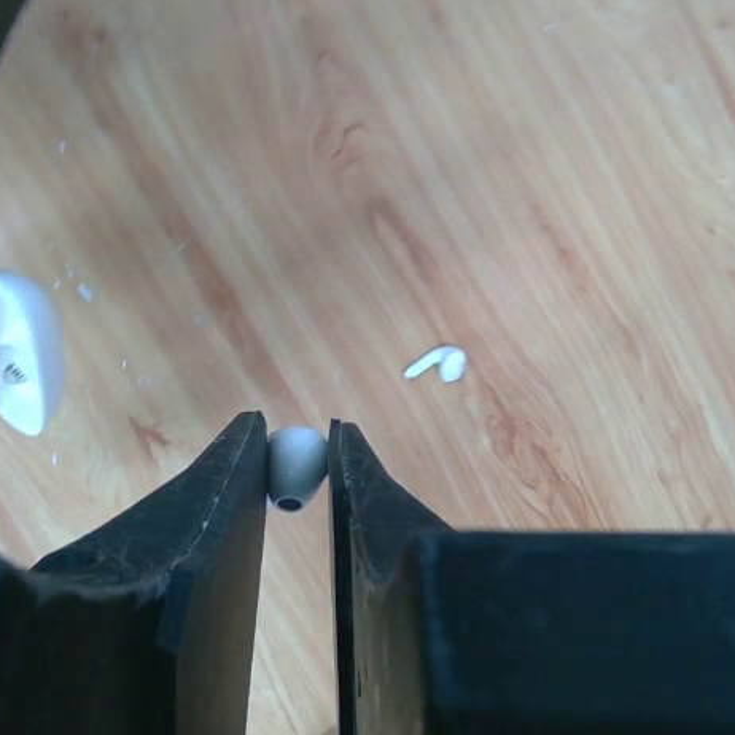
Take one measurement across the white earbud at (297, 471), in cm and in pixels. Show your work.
Physical size ≈ 1.7 cm
Edges: (297, 427), (297, 509)
Size in pixels = 509 - 427 = 82 px
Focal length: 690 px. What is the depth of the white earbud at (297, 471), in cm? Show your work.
Distance from the camera = focal length * physical size / size in pixels = 690 * 1.7 / 82 = 14.3 cm
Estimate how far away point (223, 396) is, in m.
0.336
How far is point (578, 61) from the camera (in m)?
0.381
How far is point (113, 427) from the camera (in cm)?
32.5
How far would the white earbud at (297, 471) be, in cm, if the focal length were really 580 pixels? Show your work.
Distance from the camera = focal length * physical size / size in pixels = 580 * 1.7 / 82 = 12.0 cm
